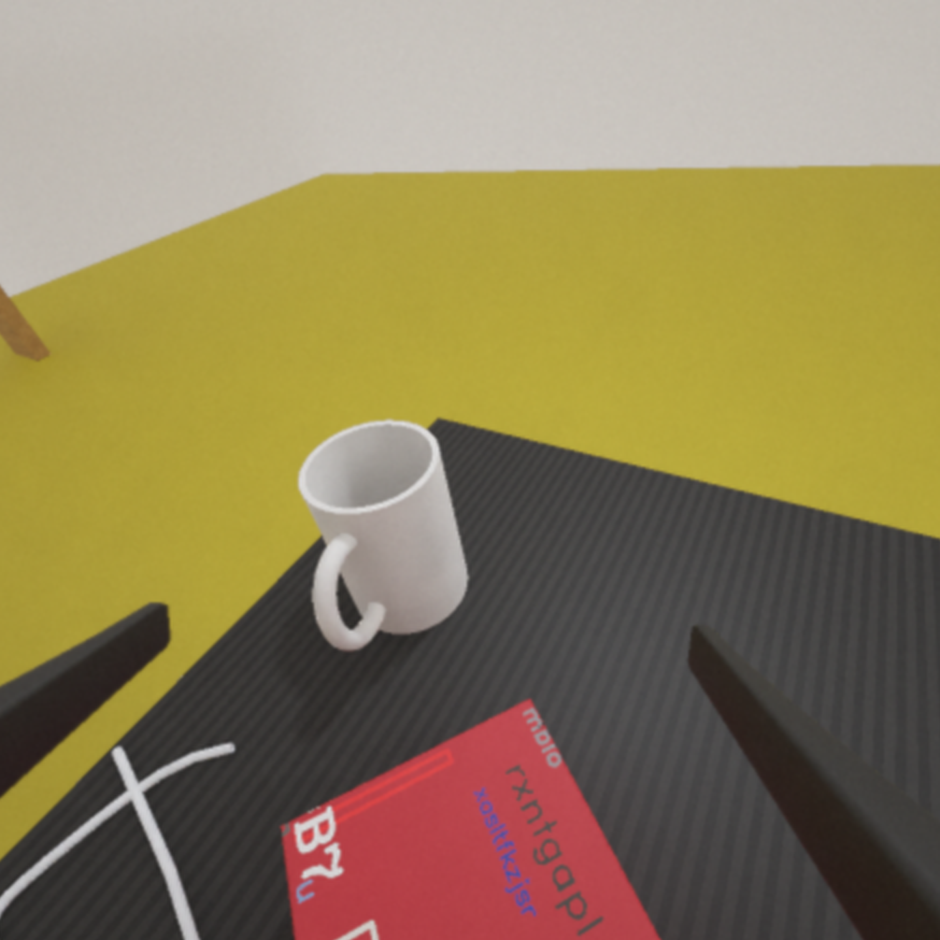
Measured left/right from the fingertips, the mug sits 4 centimetres left.
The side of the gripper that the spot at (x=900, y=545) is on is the right.
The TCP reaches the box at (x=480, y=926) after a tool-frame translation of 1 centimetre right, 11 centimetres down and 3 centimetres forward.
